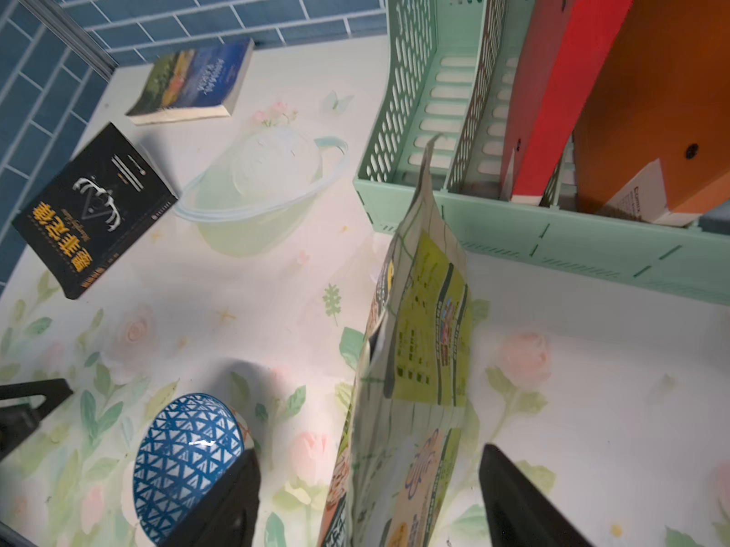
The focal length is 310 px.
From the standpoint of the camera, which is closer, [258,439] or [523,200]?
[523,200]

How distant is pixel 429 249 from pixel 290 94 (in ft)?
1.472

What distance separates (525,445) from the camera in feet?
0.865

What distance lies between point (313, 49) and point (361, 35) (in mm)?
82

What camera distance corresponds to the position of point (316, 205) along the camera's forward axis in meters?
0.409

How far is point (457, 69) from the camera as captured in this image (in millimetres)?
422

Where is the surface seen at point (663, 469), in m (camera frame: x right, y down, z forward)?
(0.233, 0.143, 0.238)

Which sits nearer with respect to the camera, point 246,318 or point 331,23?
point 246,318

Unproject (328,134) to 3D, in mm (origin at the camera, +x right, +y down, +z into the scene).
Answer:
(-53, -185, 446)

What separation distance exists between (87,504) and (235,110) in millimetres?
541

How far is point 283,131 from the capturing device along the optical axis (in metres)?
0.470

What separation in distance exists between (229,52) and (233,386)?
0.537m

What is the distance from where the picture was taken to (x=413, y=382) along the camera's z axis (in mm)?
139

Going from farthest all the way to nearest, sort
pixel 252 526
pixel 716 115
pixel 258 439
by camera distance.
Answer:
pixel 258 439, pixel 716 115, pixel 252 526

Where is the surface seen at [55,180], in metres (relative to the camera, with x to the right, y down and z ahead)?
(-0.480, -0.134, 0.472)

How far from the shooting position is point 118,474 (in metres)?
0.348

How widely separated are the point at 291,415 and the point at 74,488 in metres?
0.292

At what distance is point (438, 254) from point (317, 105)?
39.5 cm

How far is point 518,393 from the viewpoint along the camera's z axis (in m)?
0.279

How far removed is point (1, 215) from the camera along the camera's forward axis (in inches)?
21.77

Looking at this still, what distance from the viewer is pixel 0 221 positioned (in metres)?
0.552

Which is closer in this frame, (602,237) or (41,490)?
(602,237)

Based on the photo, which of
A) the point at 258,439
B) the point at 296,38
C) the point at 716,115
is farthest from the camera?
the point at 296,38
